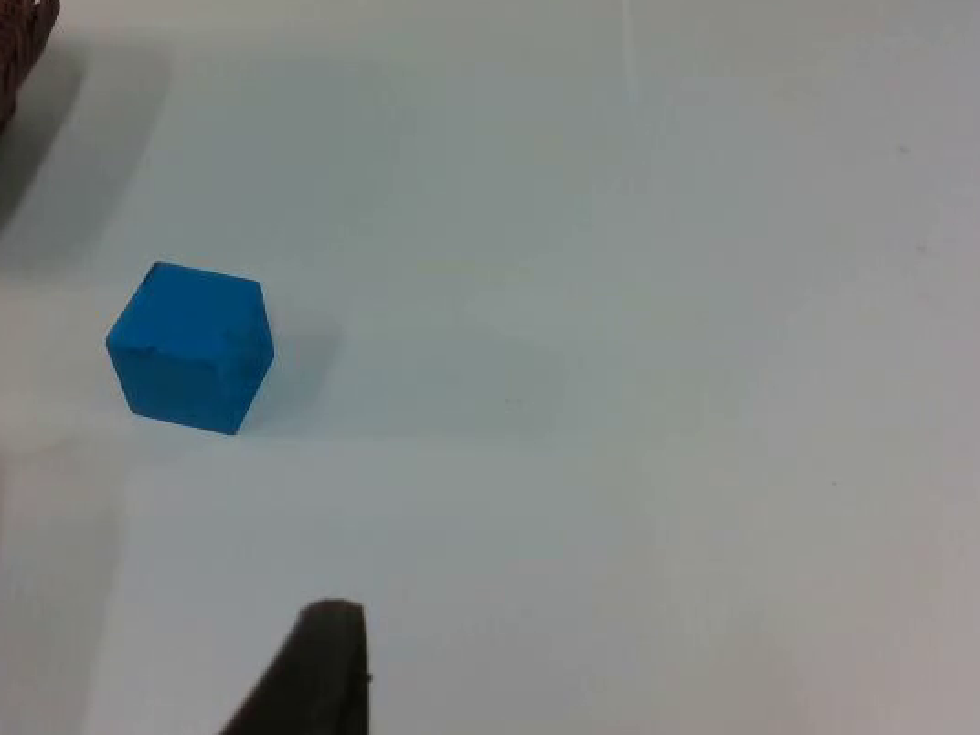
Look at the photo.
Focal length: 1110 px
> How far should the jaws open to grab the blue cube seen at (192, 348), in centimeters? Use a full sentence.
A gripper closing on the blue cube seen at (192, 348) needs an opening of about 7.4 cm.
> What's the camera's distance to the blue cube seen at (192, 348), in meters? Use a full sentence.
The distance between the lens and the blue cube seen at (192, 348) is 0.449 m.
